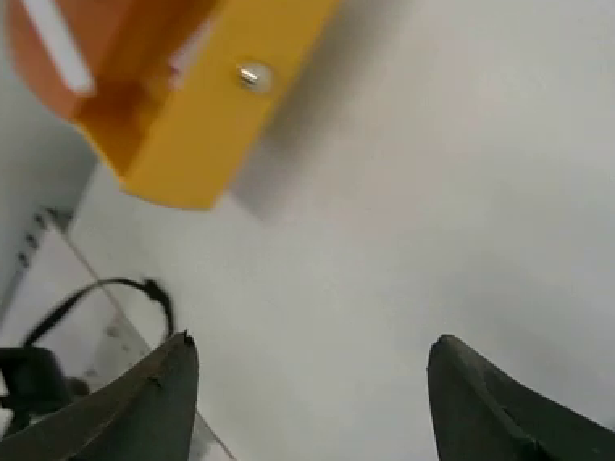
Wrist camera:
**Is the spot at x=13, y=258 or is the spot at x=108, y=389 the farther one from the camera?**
the spot at x=13, y=258

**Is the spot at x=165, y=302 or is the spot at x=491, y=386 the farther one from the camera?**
the spot at x=165, y=302

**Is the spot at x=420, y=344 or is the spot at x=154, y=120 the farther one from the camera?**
the spot at x=154, y=120

